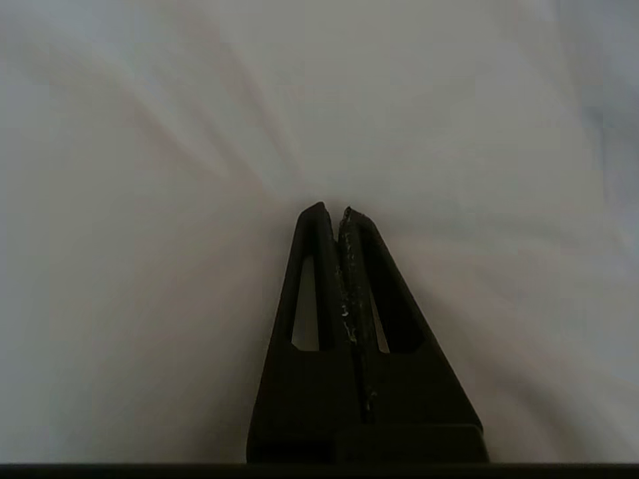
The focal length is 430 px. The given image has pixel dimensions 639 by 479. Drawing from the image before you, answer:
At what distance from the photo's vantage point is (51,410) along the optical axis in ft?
0.458

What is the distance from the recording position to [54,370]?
0.462ft

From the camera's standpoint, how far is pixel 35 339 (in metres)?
0.141

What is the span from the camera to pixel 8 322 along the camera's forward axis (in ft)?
0.464
